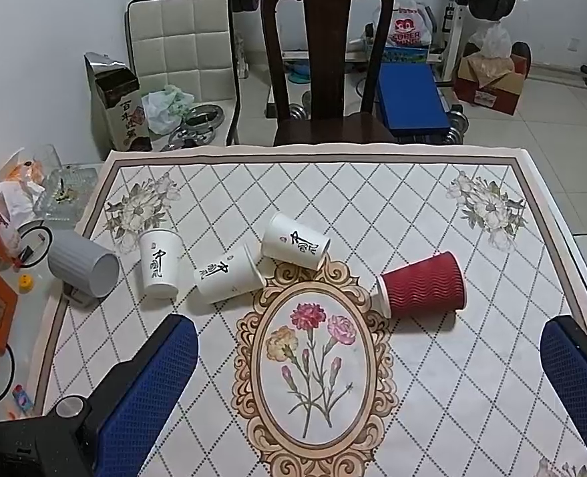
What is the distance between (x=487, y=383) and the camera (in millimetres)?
495

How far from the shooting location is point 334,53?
1.237 m

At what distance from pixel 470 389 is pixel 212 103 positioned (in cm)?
131.7

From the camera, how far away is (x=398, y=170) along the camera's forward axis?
2.499 feet

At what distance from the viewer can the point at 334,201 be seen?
28.36 inches

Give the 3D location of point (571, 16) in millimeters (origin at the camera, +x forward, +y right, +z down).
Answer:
(1985, 1813, -1484)

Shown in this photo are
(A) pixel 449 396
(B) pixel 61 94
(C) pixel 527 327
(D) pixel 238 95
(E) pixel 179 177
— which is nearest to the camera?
(A) pixel 449 396

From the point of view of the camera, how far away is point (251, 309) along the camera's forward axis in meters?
0.599

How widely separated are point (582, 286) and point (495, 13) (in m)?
1.767

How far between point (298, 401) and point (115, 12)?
136.5 cm

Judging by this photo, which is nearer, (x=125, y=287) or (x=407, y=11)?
(x=125, y=287)

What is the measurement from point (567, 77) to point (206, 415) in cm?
310.0

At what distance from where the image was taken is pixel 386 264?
632mm

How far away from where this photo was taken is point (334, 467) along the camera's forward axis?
1.475ft

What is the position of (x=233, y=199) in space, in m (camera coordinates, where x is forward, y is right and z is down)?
(0.736, -0.109, -0.068)

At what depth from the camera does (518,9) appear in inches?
79.36

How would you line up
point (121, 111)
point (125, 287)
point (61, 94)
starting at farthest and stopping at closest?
point (121, 111) > point (61, 94) > point (125, 287)

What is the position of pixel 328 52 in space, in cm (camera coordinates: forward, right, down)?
(123.8, 10.0, -60.2)

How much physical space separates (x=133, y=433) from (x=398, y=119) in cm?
176.0

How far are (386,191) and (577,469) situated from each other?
566 millimetres

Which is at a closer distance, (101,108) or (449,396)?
(449,396)

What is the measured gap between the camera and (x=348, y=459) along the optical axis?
0.455 m

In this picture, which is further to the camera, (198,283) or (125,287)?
(125,287)
